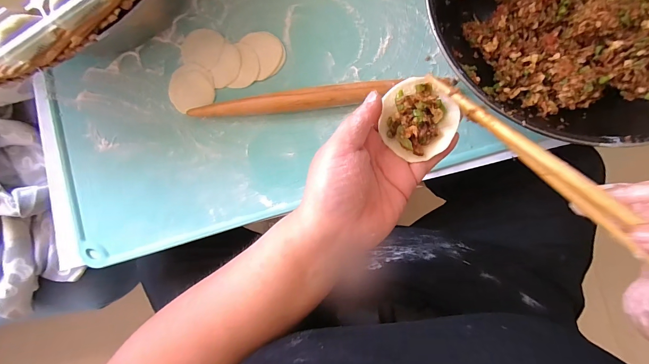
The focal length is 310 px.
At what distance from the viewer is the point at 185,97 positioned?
407 mm

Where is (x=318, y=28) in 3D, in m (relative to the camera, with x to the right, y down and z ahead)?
(-0.008, -0.199, 0.401)

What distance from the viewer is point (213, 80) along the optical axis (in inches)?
15.96

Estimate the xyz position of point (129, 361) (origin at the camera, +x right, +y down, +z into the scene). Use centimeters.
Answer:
(-14.3, 13.1, 23.0)

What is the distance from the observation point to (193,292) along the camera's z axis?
24.0cm

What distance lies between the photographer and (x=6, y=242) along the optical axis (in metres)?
0.521

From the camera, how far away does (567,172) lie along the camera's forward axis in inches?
6.07

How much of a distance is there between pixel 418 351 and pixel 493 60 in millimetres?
339

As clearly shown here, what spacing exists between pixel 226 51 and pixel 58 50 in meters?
0.170

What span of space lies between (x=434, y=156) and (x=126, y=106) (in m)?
0.406

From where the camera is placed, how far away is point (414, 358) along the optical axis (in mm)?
177

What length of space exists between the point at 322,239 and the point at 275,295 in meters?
0.051

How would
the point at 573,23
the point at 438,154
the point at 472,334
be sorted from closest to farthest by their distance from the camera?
the point at 472,334
the point at 438,154
the point at 573,23

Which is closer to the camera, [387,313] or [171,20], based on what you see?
[387,313]

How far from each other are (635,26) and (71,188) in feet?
2.210

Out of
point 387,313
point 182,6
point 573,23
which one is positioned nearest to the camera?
point 387,313

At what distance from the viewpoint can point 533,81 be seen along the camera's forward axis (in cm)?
33.9

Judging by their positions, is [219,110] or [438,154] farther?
[219,110]

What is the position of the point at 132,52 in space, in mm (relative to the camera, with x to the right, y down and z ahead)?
(-260, -176, 425)

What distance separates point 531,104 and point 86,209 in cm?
56.9

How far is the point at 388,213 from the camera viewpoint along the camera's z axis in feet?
0.732

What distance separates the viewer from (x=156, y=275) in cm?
52.0

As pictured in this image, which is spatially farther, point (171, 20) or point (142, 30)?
point (171, 20)
